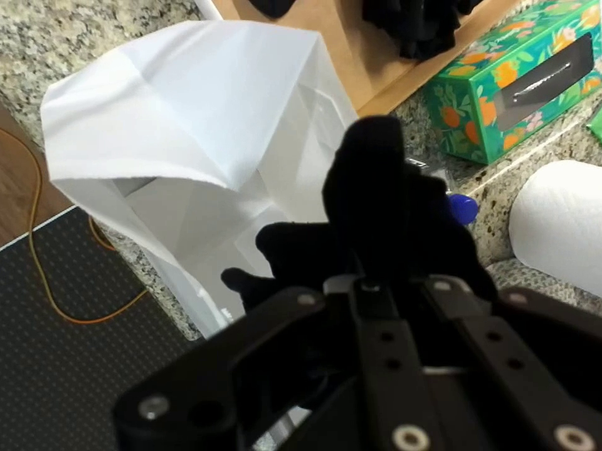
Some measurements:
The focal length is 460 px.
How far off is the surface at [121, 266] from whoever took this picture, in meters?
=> Approx. 1.353 metres
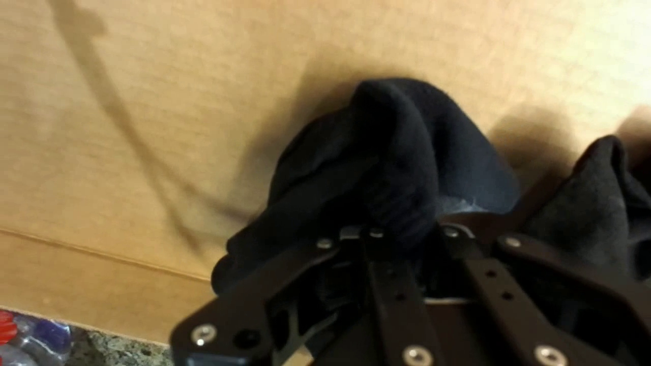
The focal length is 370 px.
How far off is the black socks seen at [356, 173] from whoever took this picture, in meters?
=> Approx. 0.133 metres
